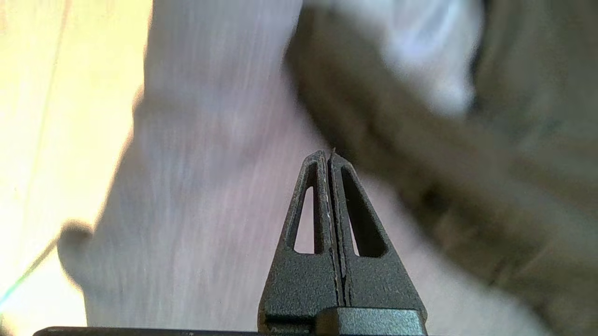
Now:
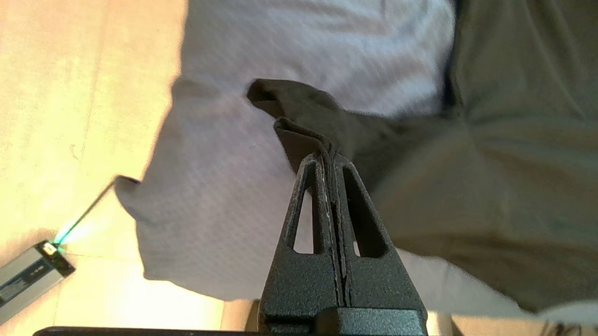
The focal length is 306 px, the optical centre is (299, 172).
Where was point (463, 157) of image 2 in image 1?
[499, 181]
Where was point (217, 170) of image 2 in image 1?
[197, 212]
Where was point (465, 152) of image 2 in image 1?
[500, 175]
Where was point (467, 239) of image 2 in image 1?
[511, 281]
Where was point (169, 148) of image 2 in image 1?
[130, 185]
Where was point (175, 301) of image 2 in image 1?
out of view
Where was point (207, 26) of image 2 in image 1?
[182, 26]
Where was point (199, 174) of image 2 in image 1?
[172, 220]
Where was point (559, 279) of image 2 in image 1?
out of view
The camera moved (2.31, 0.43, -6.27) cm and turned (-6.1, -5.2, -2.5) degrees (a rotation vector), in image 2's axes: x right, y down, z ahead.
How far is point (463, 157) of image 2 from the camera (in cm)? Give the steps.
In image 1: (499, 181)
Lens distortion: small
Corrected for the turn = (499, 181) rotated by (6.1, 5.2, 2.5) degrees = (542, 158)
Disparity in x = 542 - 463 = 79 px
Pixels from centre = 542 - 299 = 243 px
Depth = (focal length * move right - pixels from centre * move ahead) / disparity = (306 * 2.31 - 243 * (-6.27)) / 79 = (706.86 - (-1523.61)) / 79 = 2230.47 / 79 = 28.2 cm
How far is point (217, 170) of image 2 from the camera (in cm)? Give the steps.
In image 1: (197, 212)
Lens distortion: small
Corrected for the turn = (197, 212) rotated by (6.1, 5.2, 2.5) degrees = (227, 175)
Disparity in x = 227 - 217 = 10 px
Pixels from centre = 227 - 299 = -72 px
Depth = (focal length * move right - pixels from centre * move ahead) / disparity = (306 * 2.31 - (-72) * (-6.27)) / 10 = (706.86 - 451.44) / 10 = 255.42 / 10 = 25.5 cm
